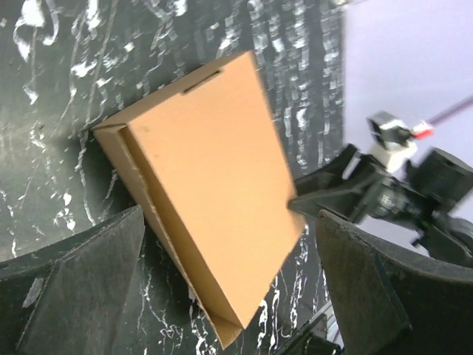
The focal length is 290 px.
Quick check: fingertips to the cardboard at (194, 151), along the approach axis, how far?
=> The forward offset of the cardboard from the gripper's fingertips along the approach axis is 10.6 cm.
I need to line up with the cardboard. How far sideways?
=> Seen from the wrist camera, the cardboard is offset from the fingertips by 3.2 cm to the left.
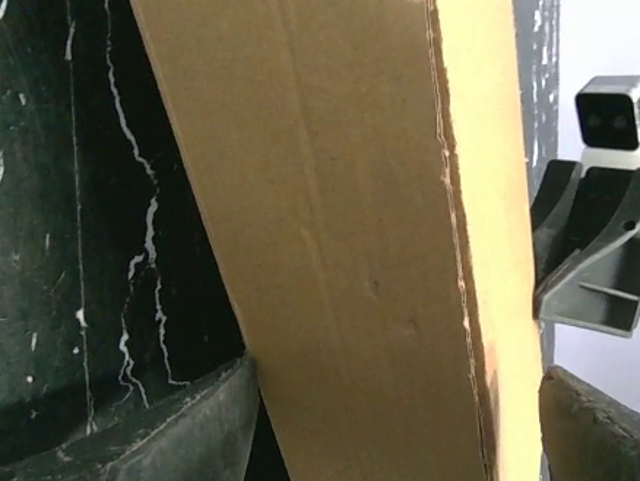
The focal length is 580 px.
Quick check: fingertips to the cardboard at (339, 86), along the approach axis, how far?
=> The forward offset of the cardboard from the gripper's fingertips along the approach axis is 1.4 cm.
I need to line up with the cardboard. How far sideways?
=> Seen from the wrist camera, the cardboard is offset from the fingertips by 0.9 cm to the left.
